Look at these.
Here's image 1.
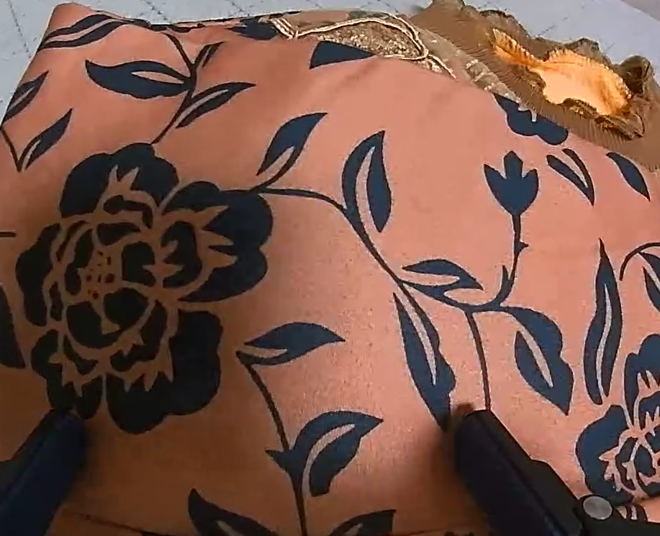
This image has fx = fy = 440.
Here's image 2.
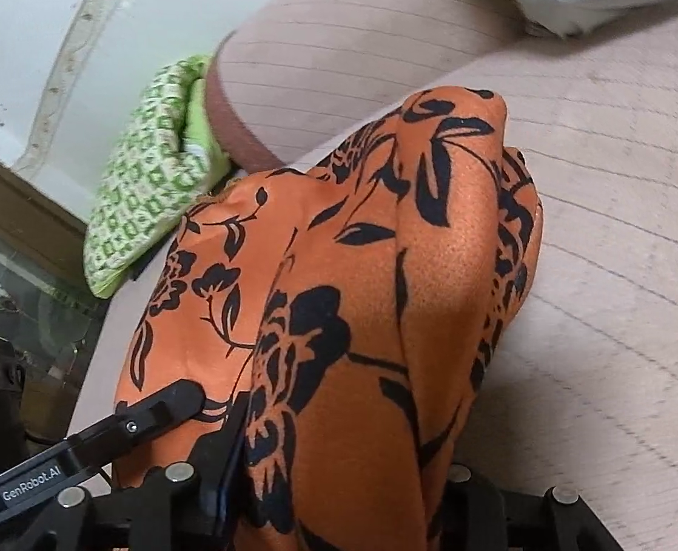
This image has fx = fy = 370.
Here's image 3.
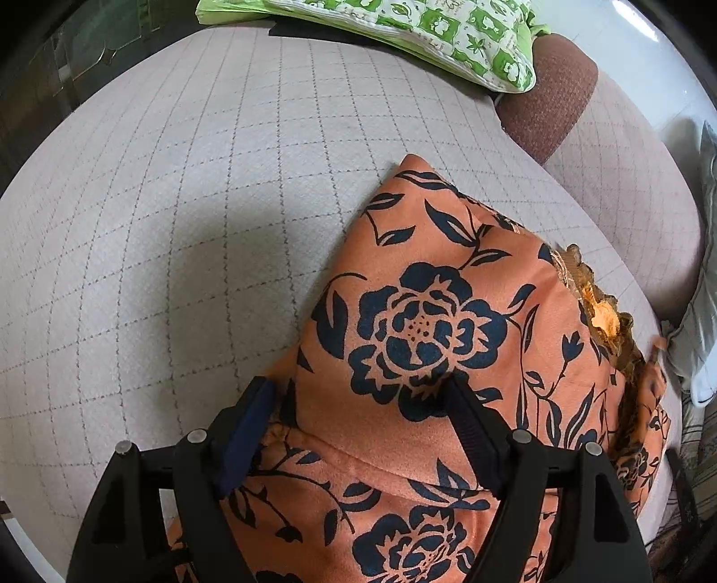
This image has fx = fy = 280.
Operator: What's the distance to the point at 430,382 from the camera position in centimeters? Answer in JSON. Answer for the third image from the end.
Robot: {"value_cm": 10.7}
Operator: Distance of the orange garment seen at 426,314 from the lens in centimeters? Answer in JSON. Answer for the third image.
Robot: {"value_cm": 13.1}
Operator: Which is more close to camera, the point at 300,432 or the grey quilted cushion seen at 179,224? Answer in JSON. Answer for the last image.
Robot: {"value": "point at 300,432"}
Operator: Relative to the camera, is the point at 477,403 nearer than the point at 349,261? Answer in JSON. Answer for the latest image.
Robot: {"value": true}
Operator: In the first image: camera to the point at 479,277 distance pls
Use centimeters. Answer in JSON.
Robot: {"value_cm": 11.9}
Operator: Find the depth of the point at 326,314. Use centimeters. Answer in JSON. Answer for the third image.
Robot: {"value_cm": 12.8}
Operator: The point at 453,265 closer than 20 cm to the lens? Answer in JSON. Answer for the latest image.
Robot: {"value": true}
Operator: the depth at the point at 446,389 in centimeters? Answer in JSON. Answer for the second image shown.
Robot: {"value_cm": 6.7}
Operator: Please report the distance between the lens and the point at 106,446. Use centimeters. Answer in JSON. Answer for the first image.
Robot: {"value_cm": 9.2}
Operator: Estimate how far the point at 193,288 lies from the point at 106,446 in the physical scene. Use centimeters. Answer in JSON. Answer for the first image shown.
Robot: {"value_cm": 4.6}
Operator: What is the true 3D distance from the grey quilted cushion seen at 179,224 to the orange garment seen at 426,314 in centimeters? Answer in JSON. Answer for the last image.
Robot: {"value_cm": 15.0}
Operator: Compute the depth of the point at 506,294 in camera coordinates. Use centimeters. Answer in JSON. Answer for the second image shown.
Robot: {"value_cm": 9.2}
